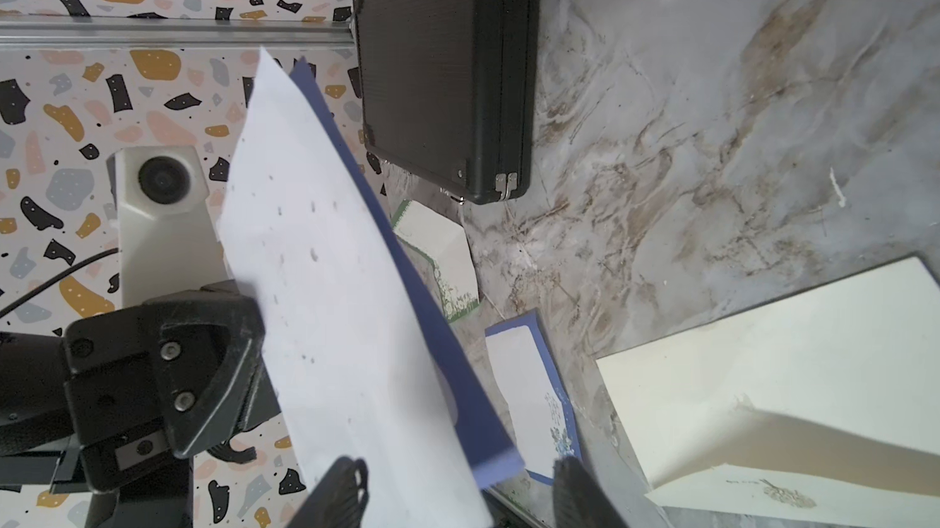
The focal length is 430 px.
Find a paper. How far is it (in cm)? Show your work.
Pixel: (836, 405)
Edges: (828, 522), (854, 276)
Size in the image = sqrt((854 - 828)^2 + (522 - 276)^2) = 247 px
Real size: about 13.0 cm
Depth = focal length * real size / size in the image = 430 * 13.0 / 247 = 22.6 cm
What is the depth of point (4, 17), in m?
0.572
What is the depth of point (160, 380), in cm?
18.2
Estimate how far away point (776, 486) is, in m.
0.241
